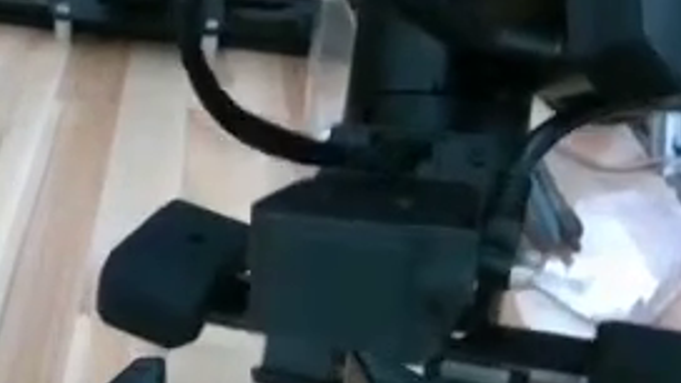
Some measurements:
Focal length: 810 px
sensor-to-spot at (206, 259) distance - 27 centimetres.
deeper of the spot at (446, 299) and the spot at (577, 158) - The spot at (577, 158).
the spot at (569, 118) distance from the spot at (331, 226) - 7 centimetres.
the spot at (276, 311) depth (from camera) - 21 centimetres.
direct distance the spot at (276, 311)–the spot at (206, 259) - 7 centimetres.
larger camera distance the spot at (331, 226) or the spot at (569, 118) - The spot at (569, 118).
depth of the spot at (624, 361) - 22 centimetres.
